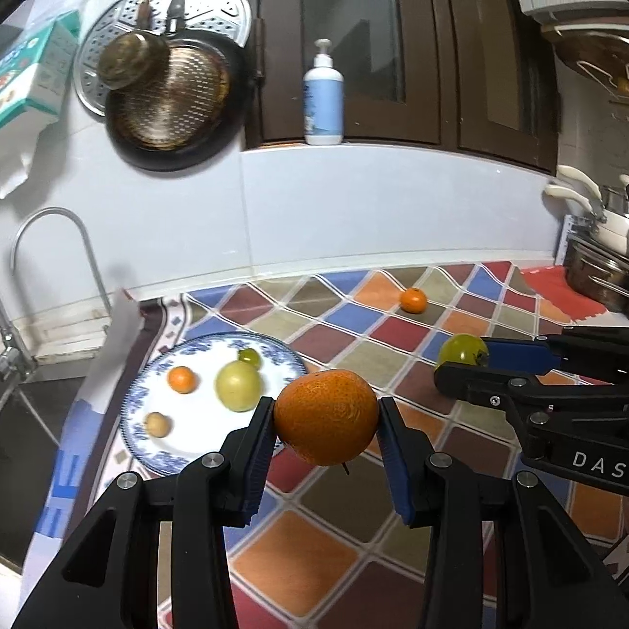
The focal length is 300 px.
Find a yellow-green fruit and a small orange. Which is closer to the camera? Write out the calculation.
Yellow-green fruit: at (236, 385), depth ~ 27.1 cm
Small orange: at (183, 381), depth ~ 29.8 cm
Compare the depths: 27.1 < 29.8
Answer: yellow-green fruit
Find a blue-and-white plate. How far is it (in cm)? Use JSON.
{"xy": [202, 424], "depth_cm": 27.3}
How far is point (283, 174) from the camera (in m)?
0.400
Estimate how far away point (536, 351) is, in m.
0.134
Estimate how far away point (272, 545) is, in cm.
17.6
